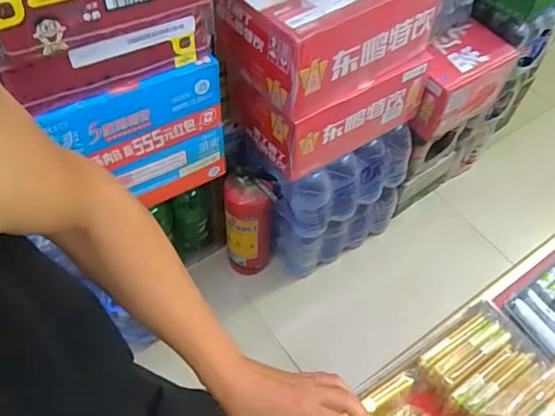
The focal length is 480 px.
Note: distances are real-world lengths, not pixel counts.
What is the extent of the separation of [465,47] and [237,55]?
24.51 inches

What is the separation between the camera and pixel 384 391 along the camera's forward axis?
0.53m

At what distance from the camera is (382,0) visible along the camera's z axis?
927mm

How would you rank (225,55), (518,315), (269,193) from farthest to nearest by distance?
(269,193) > (225,55) > (518,315)

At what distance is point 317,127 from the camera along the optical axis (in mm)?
1050

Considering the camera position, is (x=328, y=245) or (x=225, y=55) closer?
(x=225, y=55)

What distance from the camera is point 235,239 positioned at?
1.39m

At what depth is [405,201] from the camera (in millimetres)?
1661

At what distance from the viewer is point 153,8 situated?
2.529ft

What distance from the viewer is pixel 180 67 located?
866 millimetres

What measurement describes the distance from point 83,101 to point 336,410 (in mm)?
622

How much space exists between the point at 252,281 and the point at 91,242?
3.879 feet

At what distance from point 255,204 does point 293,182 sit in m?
0.12

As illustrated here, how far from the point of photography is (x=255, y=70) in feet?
3.28

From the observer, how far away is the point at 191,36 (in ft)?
2.77

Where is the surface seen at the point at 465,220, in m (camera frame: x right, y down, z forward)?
(0.693, 0.046, 1.768)

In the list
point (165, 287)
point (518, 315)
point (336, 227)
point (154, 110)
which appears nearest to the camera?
point (165, 287)

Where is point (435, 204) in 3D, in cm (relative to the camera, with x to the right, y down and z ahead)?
(59.7, -1.1, 180.8)

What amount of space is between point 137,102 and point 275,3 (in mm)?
324

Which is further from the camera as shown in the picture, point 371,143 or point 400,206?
point 400,206

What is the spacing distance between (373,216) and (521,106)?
975 mm

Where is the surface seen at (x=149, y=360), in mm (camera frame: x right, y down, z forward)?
(-168, 200, 640)

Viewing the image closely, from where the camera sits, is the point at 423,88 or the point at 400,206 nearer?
the point at 423,88
